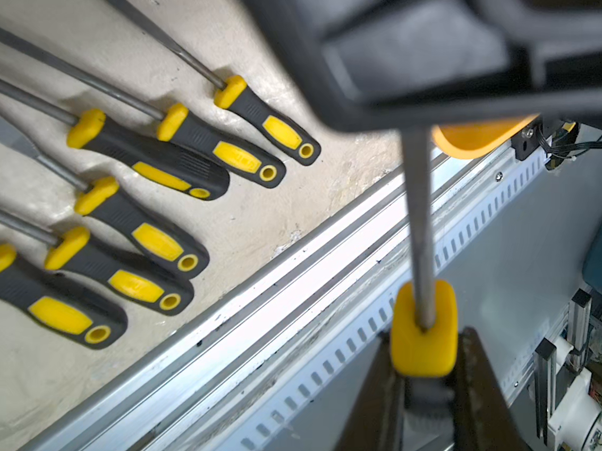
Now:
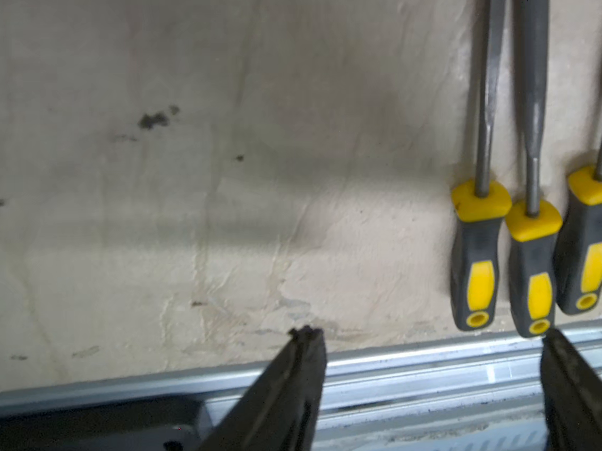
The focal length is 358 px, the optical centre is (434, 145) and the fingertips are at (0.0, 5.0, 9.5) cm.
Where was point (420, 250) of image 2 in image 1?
[5, 325]
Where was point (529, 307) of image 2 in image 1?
[136, 298]
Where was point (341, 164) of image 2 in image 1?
out of view
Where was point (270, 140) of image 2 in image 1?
out of view
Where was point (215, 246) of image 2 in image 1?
out of view
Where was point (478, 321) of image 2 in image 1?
[101, 334]
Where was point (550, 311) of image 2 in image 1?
[167, 287]
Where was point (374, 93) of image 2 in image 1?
out of view
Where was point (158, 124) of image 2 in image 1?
out of view
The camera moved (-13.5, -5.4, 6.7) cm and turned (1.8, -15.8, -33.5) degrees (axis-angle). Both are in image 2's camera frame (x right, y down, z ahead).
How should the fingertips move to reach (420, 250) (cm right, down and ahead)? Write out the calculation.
Same point in image 1: (5, 325)
Lens distortion: small
With the camera's turn undone = (5, 325) rotated by (-1.8, 15.8, 33.5) degrees = (164, 112)
Shift in x = 164 − 420 = -256 px
Pixels from centre = 164 − 434 = -270 px
Depth = (focal length × move right − pixels from centre × move ahead) ÷ shift = (358 × (-13.5) − (-270) × 6.7) ÷ (-256) = (-4833 − (-1809)) ÷ (-256) = -3024 ÷ (-256) = 11.8 cm
Right of the camera ≈ -0.5 cm
Down from the camera ≈ 3.3 cm
Offset = (right, down, depth) − fingertips = (-0.5, 3.3, 11.8) − (0.0, 5.0, 9.5) = (-0.5, -1.7, 2.3) cm
Between the fingers? no
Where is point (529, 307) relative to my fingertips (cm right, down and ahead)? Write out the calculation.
Same point in image 1: (136, 298)
Lens distortion: small
With the camera's turn undone = (136, 298) rotated by (-1.8, 15.8, 33.5) degrees = (241, 149)
Shift in x = 241 − 529 = -288 px
Pixels from centre = 241 − 434 = -193 px
Depth = (focal length × move right − pixels from centre × move ahead) ÷ shift = (358 × (-13.5) − (-193) × 6.7) ÷ (-288) = (-4833 − (-1293.1)) ÷ (-288) = -3539.9 ÷ (-288) = 12.3 cm
Right of the camera ≈ 3.3 cm
Down from the camera ≈ 5.2 cm
Offset = (right, down, depth) − fingertips = (3.3, 5.2, 12.3) − (0.0, 5.0, 9.5) = (3.3, 0.2, 2.8) cm
Between the fingers? no
